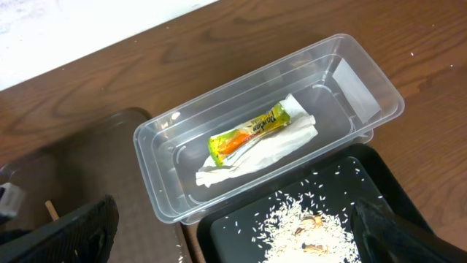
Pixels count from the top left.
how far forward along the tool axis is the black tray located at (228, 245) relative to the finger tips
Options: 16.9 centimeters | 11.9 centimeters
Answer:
16.9 centimeters
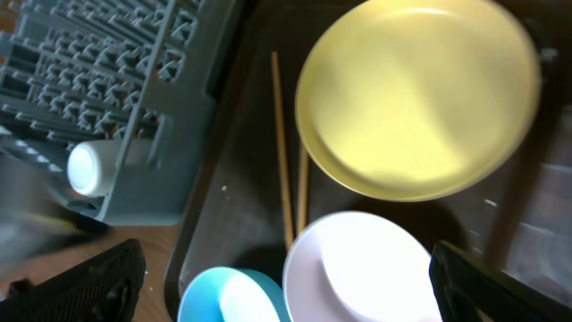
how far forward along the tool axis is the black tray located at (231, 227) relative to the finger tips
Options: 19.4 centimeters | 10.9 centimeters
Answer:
19.4 centimeters
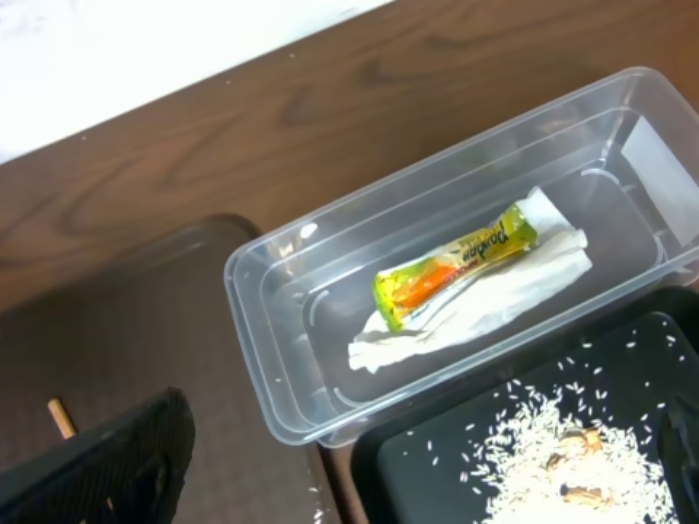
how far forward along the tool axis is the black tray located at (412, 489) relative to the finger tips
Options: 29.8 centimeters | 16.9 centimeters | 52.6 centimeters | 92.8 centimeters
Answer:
16.9 centimeters
